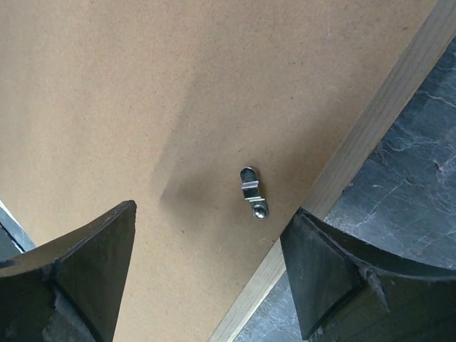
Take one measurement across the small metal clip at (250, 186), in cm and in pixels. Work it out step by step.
True size ~ 2.5 cm
Edge pixels: (244, 167), (262, 219)
Size in the image = sqrt((262 - 244)**2 + (219 - 167)**2) = 55 px
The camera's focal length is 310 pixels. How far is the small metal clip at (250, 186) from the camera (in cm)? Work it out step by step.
Depth = focal length * true size / size in the image = 310 * 2.5 / 55 = 14.1 cm
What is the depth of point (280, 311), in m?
0.195
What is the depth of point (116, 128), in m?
0.187
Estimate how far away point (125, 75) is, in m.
0.173
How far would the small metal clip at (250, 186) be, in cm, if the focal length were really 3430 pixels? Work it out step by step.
Depth = focal length * true size / size in the image = 3430 * 2.5 / 55 = 155.9 cm
